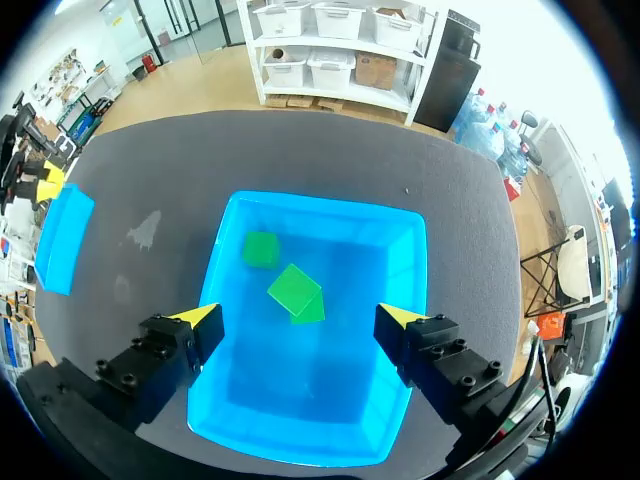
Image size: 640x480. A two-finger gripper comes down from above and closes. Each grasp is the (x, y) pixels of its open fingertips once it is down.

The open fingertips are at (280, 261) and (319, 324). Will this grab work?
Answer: Yes

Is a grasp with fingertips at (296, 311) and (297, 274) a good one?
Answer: No

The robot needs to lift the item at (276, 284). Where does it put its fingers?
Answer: [[275, 273], [321, 311]]

